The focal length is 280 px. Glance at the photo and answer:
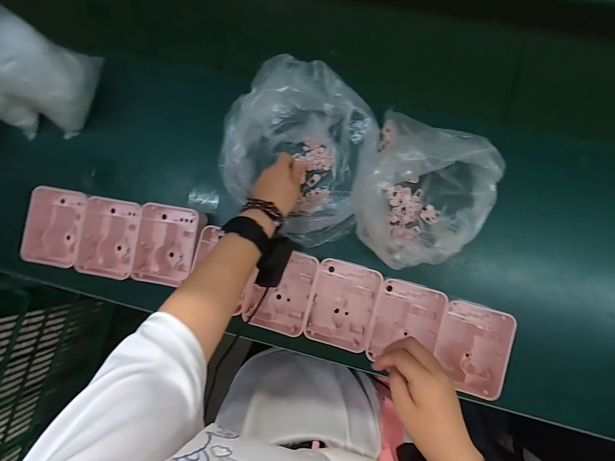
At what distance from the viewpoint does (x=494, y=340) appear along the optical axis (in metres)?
0.426

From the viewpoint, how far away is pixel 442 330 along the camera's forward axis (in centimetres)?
45.3

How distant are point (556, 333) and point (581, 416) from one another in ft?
0.438

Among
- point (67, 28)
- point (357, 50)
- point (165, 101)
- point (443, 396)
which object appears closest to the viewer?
point (443, 396)

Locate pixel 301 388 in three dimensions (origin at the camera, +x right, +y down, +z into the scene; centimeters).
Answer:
(-0.9, 22.4, 39.8)

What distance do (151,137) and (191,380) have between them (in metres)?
0.627

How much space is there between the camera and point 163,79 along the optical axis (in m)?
0.673

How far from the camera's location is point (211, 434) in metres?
0.225

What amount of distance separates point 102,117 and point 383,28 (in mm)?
597

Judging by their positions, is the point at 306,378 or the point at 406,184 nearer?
the point at 306,378

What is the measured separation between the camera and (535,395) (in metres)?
0.531

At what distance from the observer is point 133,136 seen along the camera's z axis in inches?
25.27

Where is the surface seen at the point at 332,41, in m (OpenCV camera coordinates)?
(0.052, -0.397, 0.590)

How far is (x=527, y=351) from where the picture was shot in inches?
21.92

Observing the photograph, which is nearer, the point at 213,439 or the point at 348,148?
the point at 213,439

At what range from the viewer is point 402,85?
23.06 inches

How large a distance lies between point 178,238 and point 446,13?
62.7cm

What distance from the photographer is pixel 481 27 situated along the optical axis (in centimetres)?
47.9

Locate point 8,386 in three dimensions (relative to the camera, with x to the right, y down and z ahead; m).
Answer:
(-0.647, 0.338, 0.608)

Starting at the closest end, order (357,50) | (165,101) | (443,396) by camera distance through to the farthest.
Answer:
(443,396)
(357,50)
(165,101)

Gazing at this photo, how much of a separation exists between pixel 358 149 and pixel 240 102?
0.183m

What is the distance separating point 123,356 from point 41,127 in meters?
0.535

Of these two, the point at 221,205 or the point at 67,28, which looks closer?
the point at 221,205
